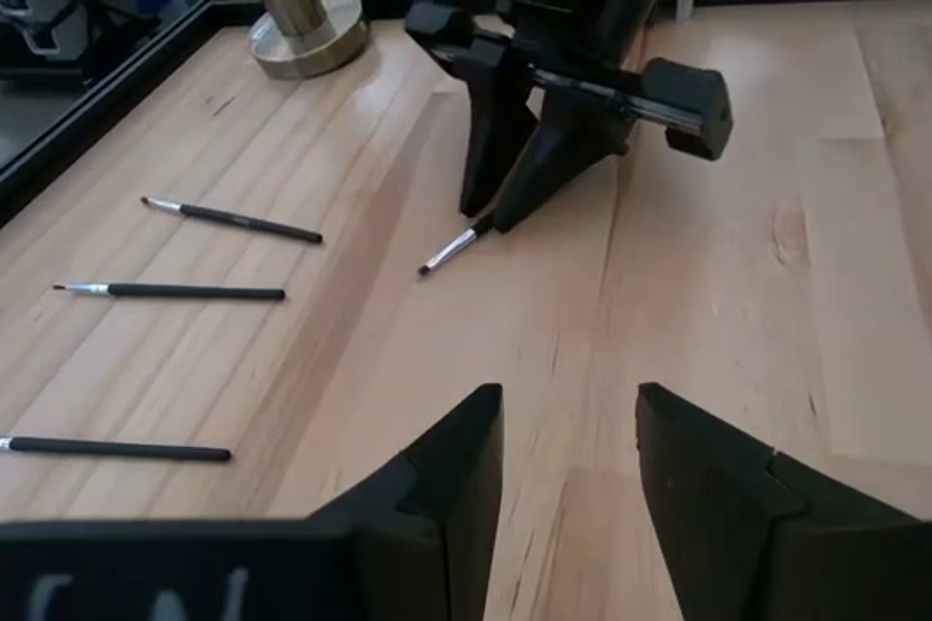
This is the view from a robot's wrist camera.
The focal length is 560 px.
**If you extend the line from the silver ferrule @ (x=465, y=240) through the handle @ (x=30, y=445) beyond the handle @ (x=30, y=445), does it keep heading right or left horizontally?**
Left.

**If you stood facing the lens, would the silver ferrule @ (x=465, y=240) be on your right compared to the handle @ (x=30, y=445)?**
No.

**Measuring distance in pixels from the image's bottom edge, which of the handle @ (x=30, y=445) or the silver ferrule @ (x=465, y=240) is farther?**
The silver ferrule.

